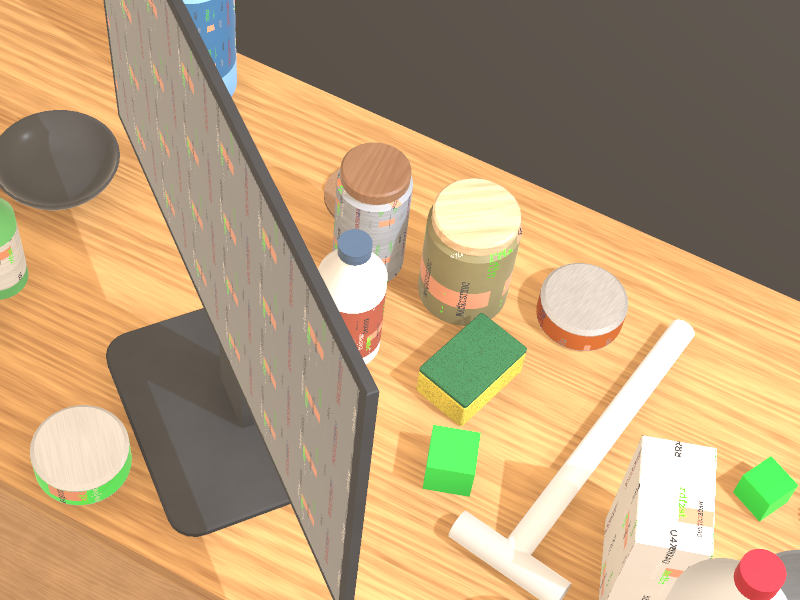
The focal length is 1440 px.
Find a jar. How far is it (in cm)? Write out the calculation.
Pixel: (375, 200)
Opposite edges: (335, 206), (408, 215)
Apparent span = sqrt((408 - 335)^2 + (215 - 206)^2) = 74 px
True span ≈ 6.7 cm
Distance from the camera = focal length * true span / apparent span = 1440 * 6.7 / 74 = 130.4 cm
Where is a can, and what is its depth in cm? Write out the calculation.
Pixel: (81, 455)
Opposite edges: (33, 469), (128, 441)
Apparent span = sqrt((128 - 33)^2 + (469 - 441)^2) = 99 px
True span ≈ 8.3 cm
Distance from the camera = focal length * true span / apparent span = 1440 * 8.3 / 99 = 120.7 cm
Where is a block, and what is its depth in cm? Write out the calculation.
Pixel: (451, 460)
Opposite edges: (446, 492), (457, 429)
Apparent span = sqrt((457 - 446)^2 + (492 - 429)^2) = 64 px
True span ≈ 5.7 cm
Distance from the camera = focal length * true span / apparent span = 1440 * 5.7 / 64 = 128.2 cm
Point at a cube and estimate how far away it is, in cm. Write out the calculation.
Pixel: (765, 488)
Opposite edges: (746, 505), (784, 471)
Apparent span = sqrt((784 - 746)^2 + (505 - 471)^2) = 51 px
True span ≈ 4.6 cm
Distance from the camera = focal length * true span / apparent span = 1440 * 4.6 / 51 = 129.9 cm
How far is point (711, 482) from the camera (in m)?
1.133
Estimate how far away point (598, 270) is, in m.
1.394
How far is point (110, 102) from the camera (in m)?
1.515
